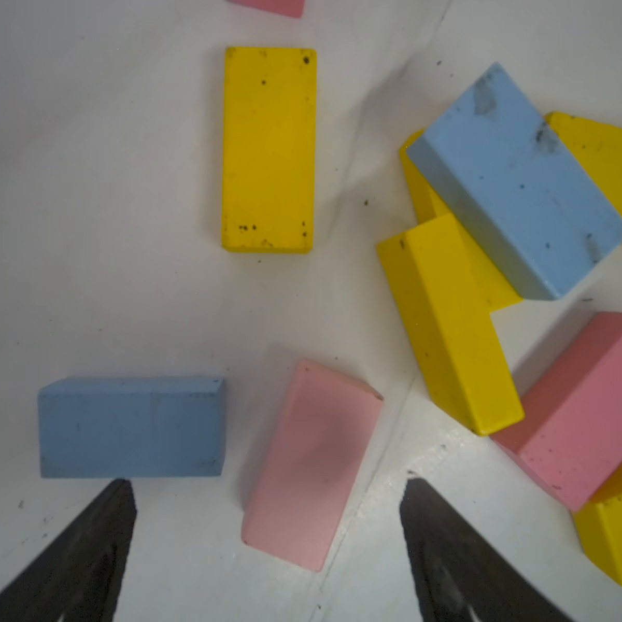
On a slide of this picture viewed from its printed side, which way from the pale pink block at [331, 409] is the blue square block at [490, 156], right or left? right
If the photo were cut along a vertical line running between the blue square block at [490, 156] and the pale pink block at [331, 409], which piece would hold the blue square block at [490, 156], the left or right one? right
